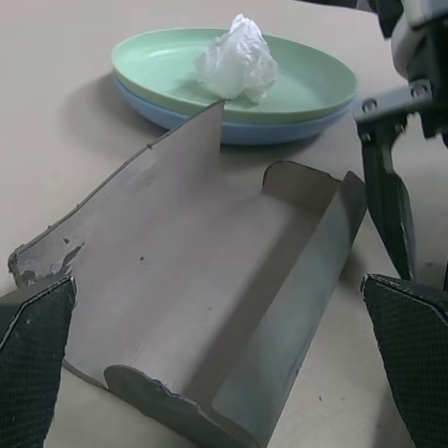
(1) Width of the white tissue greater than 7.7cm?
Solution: Nope.
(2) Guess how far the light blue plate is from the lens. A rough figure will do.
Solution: 27cm.
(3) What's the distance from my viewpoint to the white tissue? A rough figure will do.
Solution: 30cm.
